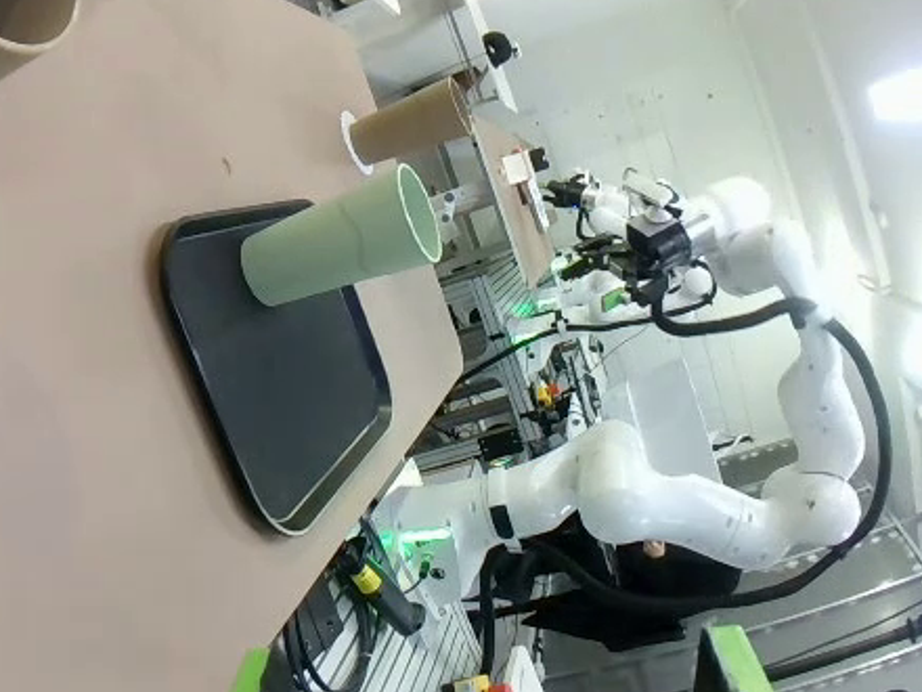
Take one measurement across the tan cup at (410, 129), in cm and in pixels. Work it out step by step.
True span ≈ 7.2 cm
Endpoints: (401, 102), (418, 152)
Span in the image = √((418 − 401)² + (152 − 102)²) = 53 px
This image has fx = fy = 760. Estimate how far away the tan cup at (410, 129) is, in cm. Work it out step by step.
Depth = focal length × true span ÷ span in the image = 760 × 7.2 ÷ 53 = 103.2 cm
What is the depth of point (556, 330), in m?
2.438
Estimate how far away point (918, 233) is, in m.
3.098
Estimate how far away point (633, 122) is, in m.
4.950
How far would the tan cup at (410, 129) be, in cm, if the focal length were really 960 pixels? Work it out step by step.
Depth = focal length × true span ÷ span in the image = 960 × 7.2 ÷ 53 = 130.4 cm
